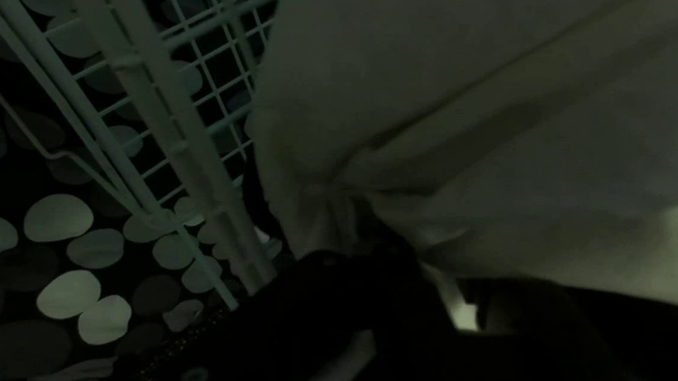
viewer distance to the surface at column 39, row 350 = 43.5cm
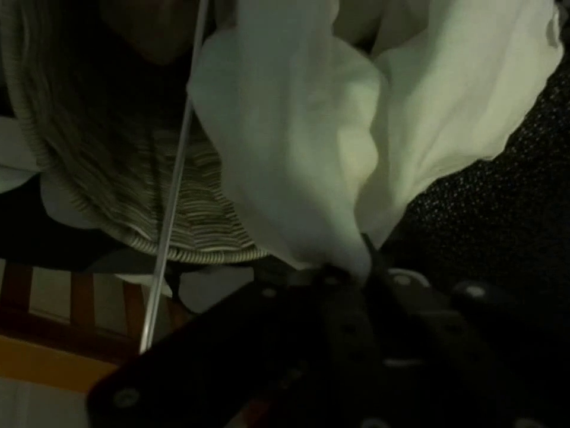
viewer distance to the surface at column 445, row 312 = 10.7cm
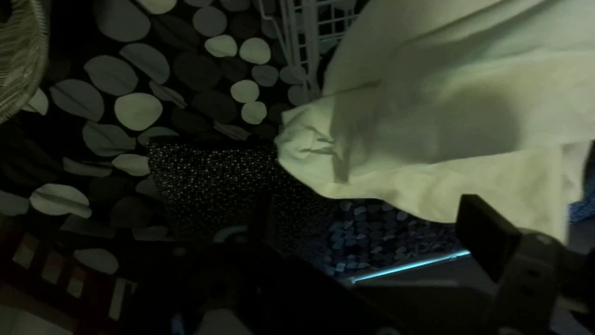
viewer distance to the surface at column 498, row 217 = 13.3cm
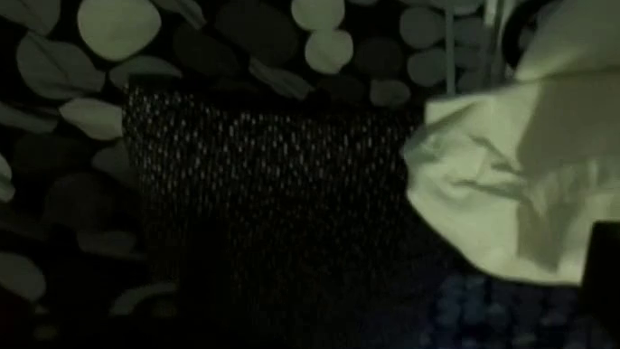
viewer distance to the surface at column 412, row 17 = 67.0cm
